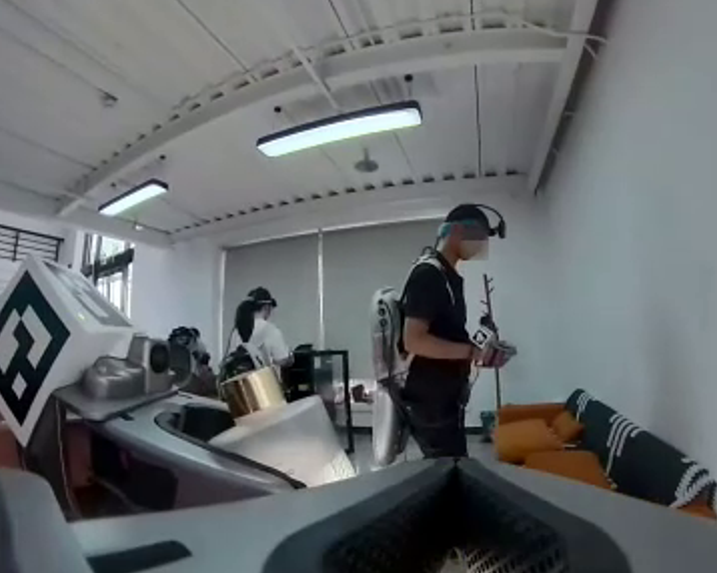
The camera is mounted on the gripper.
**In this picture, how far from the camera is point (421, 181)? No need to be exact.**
Roughly 3.48 metres

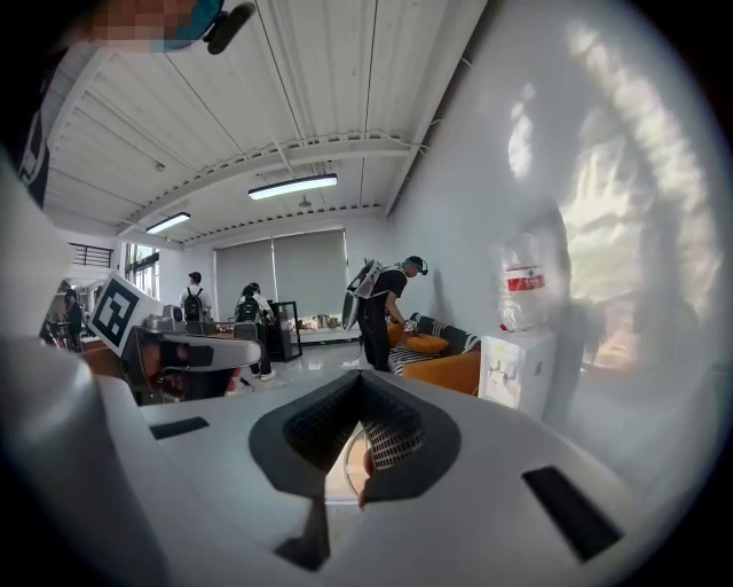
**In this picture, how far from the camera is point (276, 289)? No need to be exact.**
Roughly 3.68 metres

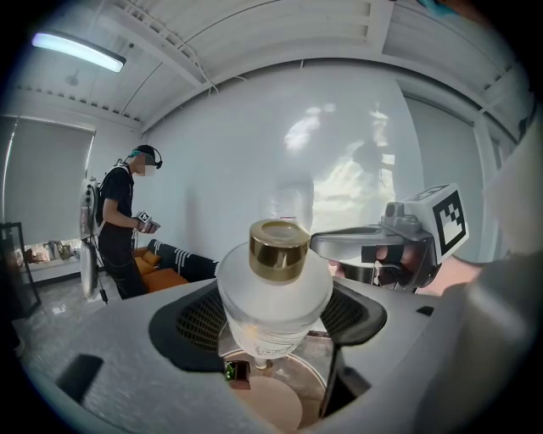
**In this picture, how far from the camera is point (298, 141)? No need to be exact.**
Roughly 0.93 metres

